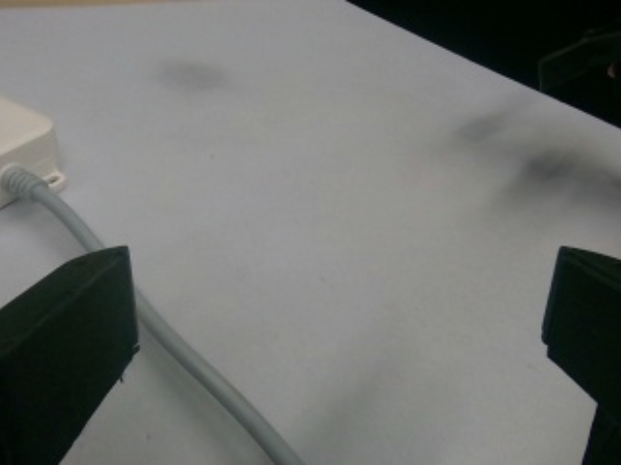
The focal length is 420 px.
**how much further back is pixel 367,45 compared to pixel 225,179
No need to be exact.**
Around 0.25 m

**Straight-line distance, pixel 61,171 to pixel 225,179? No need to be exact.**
Around 0.09 m

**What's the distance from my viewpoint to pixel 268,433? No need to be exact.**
Around 0.14 m

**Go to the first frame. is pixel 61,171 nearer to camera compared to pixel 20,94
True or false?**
True

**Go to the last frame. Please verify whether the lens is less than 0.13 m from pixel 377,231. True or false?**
False

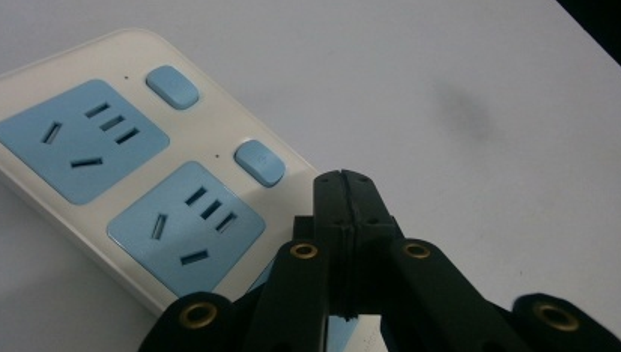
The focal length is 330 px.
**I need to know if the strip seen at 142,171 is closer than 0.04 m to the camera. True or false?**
False

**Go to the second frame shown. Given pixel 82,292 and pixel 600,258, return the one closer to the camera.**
Pixel 82,292

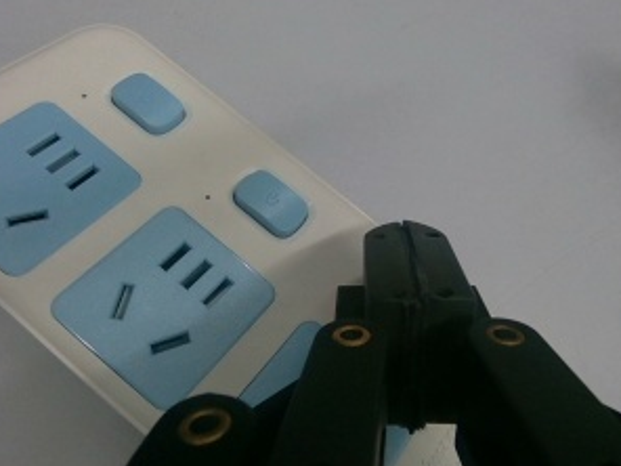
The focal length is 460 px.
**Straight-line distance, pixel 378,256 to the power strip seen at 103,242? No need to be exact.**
Around 0.06 m

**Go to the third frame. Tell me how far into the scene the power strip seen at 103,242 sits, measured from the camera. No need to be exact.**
Around 0.11 m

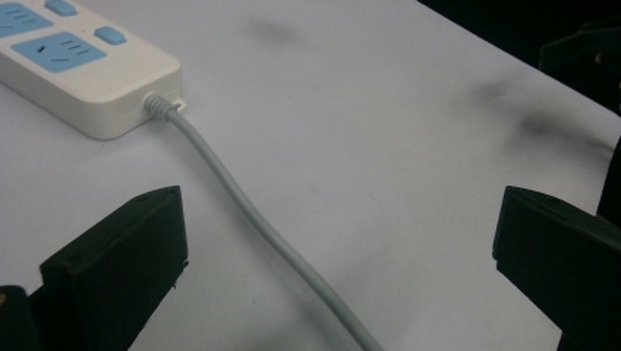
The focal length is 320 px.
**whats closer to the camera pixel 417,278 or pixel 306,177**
Pixel 417,278

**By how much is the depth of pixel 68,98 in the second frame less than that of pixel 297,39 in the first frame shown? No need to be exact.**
0.36 m

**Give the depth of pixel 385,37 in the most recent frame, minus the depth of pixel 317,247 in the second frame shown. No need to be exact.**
0.35 m

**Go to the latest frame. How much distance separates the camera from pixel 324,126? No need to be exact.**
Around 0.26 m

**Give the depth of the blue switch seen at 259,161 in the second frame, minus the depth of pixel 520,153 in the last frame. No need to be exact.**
-0.20 m

